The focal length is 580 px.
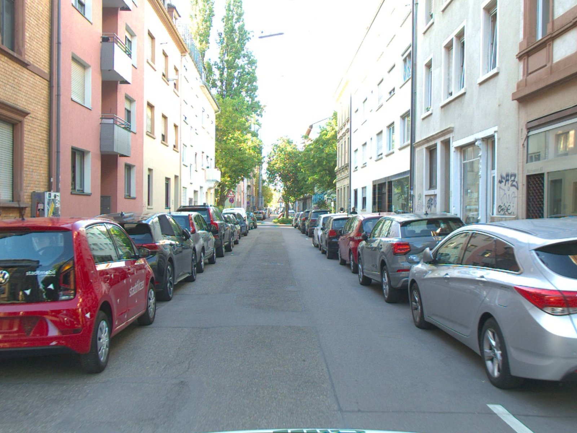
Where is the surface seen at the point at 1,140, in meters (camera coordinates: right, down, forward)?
(-6.53, -1.64, 13.22)

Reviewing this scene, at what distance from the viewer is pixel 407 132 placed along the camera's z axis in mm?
26295

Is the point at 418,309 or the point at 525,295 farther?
the point at 418,309

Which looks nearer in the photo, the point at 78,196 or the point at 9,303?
the point at 9,303

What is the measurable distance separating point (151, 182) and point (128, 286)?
76.6 ft

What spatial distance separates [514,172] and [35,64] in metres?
12.3

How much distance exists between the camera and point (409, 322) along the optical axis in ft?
27.9

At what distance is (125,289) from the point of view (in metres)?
6.54

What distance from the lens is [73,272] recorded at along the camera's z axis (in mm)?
5465

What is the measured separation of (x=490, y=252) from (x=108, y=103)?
19449 mm

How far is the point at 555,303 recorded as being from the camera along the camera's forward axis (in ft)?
15.6

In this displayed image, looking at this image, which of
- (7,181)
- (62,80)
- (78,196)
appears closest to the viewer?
(7,181)

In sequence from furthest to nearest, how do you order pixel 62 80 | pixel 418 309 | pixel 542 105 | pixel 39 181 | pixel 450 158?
1. pixel 450 158
2. pixel 62 80
3. pixel 39 181
4. pixel 542 105
5. pixel 418 309

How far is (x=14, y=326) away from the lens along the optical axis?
5230 millimetres

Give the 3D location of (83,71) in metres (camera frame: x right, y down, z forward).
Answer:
(-6.76, -4.54, 19.18)

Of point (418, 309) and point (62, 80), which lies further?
point (62, 80)

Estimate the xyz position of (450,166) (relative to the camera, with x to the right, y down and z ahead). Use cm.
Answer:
(566, -166, 2029)

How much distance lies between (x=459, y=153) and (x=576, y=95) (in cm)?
742

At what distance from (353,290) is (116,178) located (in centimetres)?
1387

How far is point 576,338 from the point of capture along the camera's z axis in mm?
4547

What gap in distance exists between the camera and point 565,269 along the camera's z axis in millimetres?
4781

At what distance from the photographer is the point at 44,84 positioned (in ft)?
51.1

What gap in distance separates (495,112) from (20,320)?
43.9 ft
